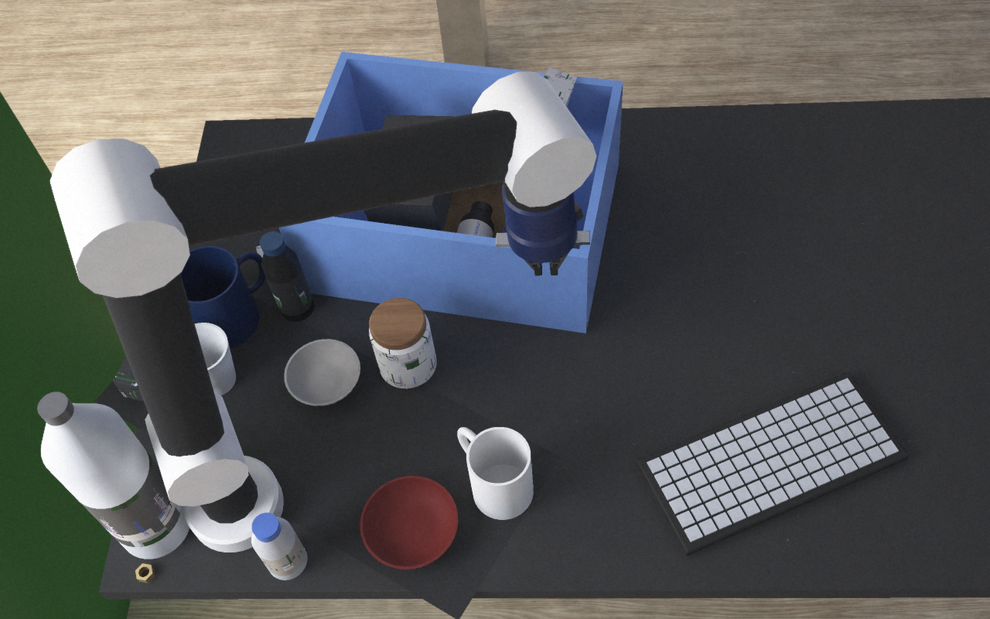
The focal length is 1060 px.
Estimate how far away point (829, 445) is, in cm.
129.3
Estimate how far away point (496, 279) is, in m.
1.359
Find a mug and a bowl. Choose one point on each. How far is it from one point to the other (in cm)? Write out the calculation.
Mug: at (212, 281), depth: about 145.7 cm
Bowl: at (322, 372), depth: about 140.8 cm
Difference across the image: about 20.0 cm
Depth difference = 145.7 - 140.8 = 4.9 cm
Total distance = sqrt(difference across the image^2 + depth difference^2) = sqrt(20.0^2 + 4.9^2) = 20.6 cm
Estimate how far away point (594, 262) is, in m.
1.389
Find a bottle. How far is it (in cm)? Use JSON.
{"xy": [285, 278], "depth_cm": 137.6}
